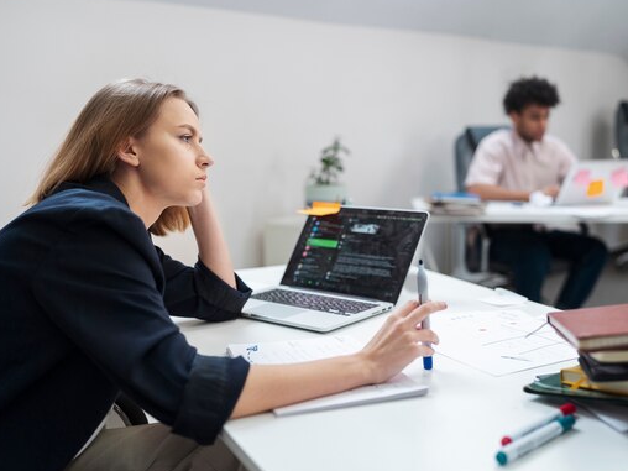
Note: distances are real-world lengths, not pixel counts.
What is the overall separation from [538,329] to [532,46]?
14.1 ft

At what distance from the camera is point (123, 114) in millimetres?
1129

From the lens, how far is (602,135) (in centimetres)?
552

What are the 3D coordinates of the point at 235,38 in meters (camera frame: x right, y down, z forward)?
(-0.45, -1.12, 3.55)

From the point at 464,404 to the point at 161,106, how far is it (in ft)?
2.46

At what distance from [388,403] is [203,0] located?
9.82ft

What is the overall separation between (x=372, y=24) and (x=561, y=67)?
1996mm

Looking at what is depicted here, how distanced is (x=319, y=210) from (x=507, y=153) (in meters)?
2.23

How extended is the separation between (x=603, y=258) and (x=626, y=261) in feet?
7.54

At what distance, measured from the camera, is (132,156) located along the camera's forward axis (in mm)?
1139

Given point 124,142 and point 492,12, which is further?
point 492,12

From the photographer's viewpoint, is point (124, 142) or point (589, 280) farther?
point (589, 280)

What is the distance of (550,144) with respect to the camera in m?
3.63

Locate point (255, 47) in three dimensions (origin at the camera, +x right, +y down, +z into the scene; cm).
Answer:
(-34, -110, 364)

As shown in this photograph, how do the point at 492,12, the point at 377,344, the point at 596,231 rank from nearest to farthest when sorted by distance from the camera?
the point at 377,344 < the point at 492,12 < the point at 596,231

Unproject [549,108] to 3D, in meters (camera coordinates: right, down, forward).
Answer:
(1.31, -0.71, 3.46)

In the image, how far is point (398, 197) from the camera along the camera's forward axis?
437 centimetres

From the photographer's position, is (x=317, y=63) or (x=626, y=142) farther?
(x=626, y=142)

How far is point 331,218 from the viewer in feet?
5.39

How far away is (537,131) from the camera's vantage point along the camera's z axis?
3481 millimetres

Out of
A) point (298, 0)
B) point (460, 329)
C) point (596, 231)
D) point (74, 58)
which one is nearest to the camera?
point (460, 329)

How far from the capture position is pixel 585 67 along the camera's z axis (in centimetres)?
533

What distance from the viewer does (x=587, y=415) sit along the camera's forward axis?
834 mm
